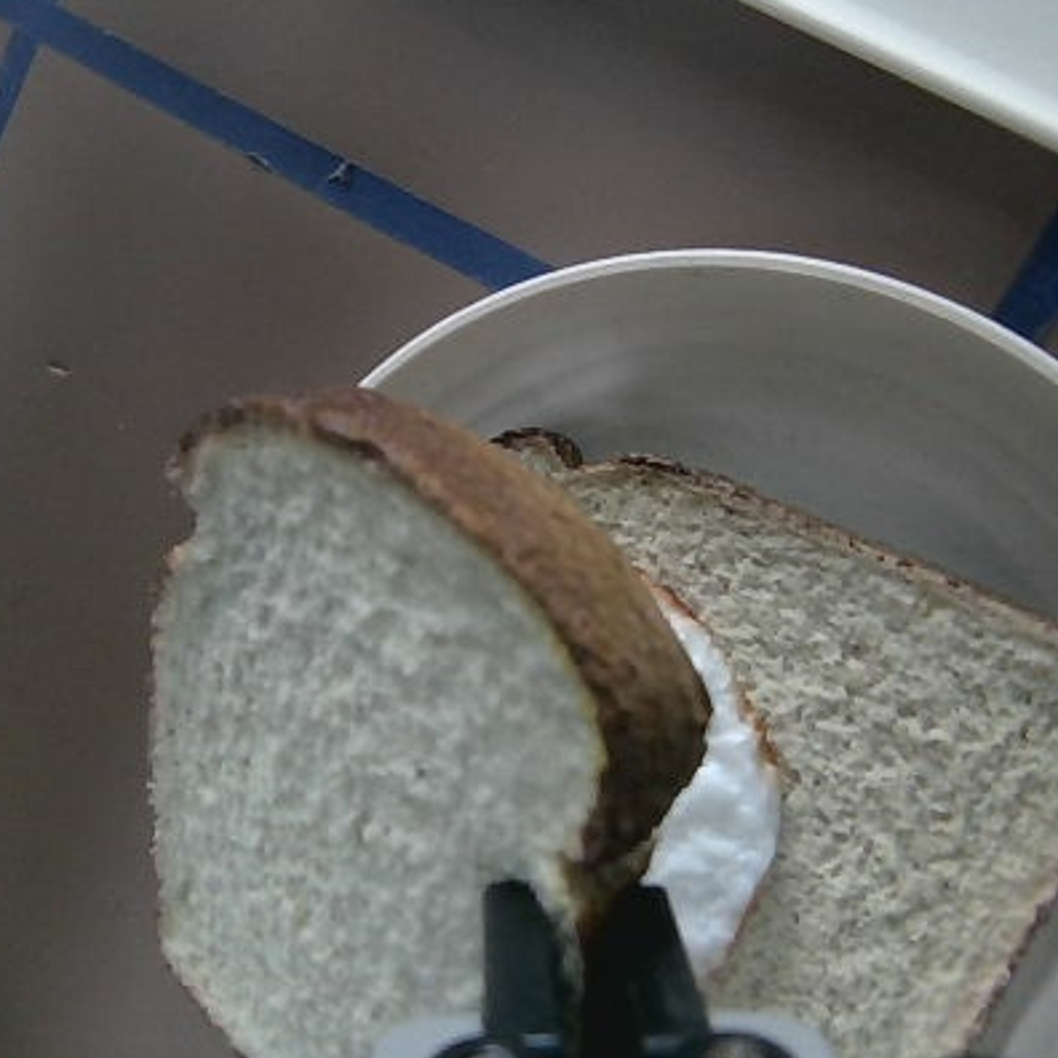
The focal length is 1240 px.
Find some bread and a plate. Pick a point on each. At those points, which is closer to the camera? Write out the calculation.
Bread: pixel (428, 695), depth ≈ 14.9 cm
Plate: pixel (861, 396), depth ≈ 21.5 cm
Depths: 14.9 < 21.5
Closer: bread
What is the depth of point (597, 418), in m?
0.241
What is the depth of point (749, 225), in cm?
23.6
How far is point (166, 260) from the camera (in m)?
0.292
